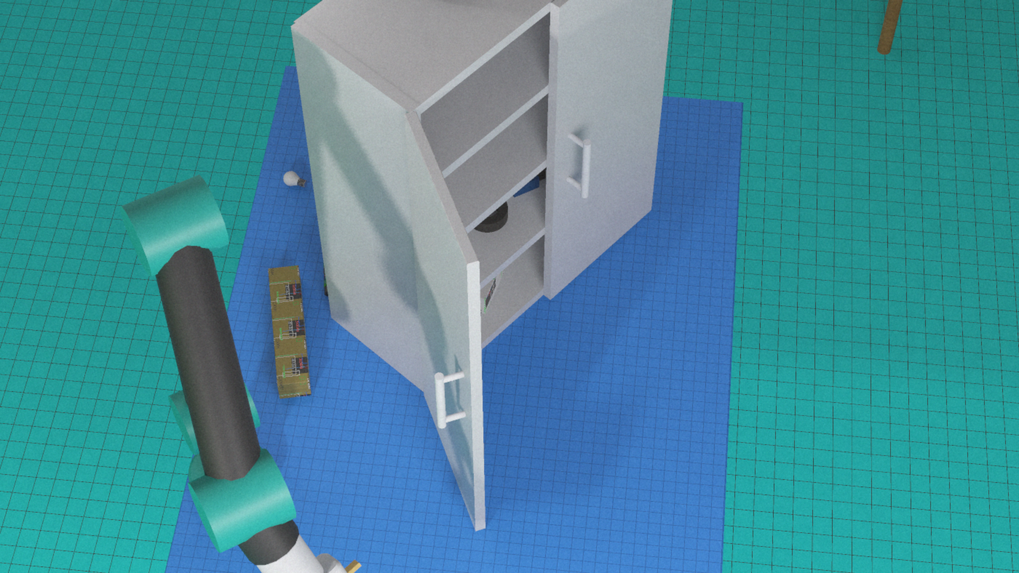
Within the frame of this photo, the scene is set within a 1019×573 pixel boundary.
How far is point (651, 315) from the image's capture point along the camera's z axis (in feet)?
8.794

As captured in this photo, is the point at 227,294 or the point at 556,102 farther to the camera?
the point at 227,294

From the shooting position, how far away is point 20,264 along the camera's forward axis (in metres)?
3.575

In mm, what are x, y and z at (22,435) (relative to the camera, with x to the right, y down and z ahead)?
(-881, 271, 3351)

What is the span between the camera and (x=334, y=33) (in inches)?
85.73

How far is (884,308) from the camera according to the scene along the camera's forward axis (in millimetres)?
3514

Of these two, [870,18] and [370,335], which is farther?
[870,18]

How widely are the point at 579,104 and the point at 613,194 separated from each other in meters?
0.281

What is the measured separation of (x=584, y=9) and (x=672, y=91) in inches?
63.07

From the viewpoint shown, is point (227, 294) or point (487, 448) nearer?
point (487, 448)

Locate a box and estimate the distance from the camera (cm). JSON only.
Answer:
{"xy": [289, 332], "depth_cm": 261.9}

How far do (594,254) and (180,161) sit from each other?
4.238 ft

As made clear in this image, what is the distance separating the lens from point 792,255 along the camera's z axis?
3587mm

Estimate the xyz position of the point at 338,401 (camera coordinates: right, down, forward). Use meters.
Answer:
(-0.239, 0.161, 2.596)

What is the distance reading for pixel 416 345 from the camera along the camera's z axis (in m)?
2.517

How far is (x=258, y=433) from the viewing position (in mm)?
2565

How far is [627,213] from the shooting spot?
272.5 centimetres

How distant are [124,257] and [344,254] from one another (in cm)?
120.5
